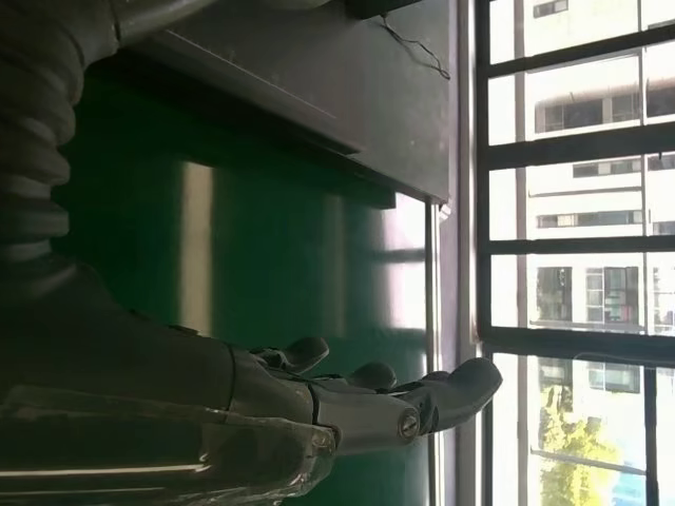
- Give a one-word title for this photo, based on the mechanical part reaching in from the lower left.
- Hand
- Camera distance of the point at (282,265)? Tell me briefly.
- The depth at the point at (282,265) is 1.5ft.
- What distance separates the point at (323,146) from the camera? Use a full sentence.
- Seen from the camera, the point at (323,146) lies at a depth of 1.4ft.
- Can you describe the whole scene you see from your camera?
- A dark robotic hand with jointed fingers reaches in from the left over a shiny green surface that reflects light. A dark grey surface with a thin wire on it is at the top. On the right, bright windows show a pale building and some green leaves outside.
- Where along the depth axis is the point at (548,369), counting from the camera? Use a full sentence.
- Looking through the camera, the point at (548,369) is about 6.6ft away.
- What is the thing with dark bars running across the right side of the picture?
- It is a window with dark frames, looking out onto a pale building.
